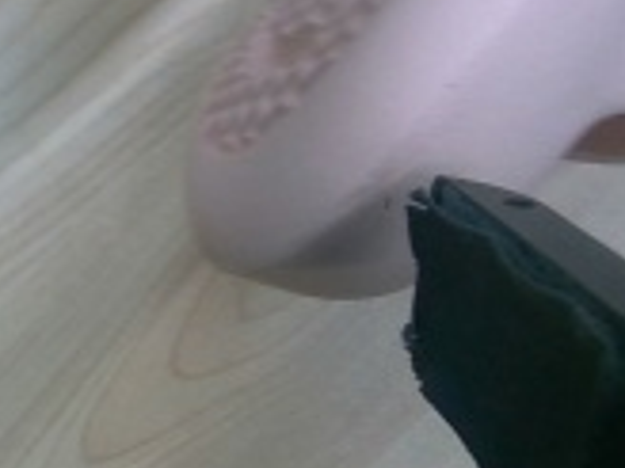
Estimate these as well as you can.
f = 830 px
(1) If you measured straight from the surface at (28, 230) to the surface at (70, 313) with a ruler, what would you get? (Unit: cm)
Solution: 2.3 cm
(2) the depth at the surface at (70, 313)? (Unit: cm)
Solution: 19.3 cm
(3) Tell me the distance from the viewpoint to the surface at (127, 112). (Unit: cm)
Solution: 20.2 cm
